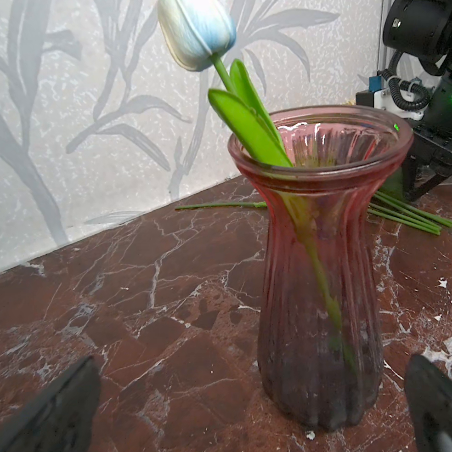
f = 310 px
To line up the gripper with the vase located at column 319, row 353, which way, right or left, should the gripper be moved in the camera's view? Right.
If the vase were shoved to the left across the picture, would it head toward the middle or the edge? The middle.
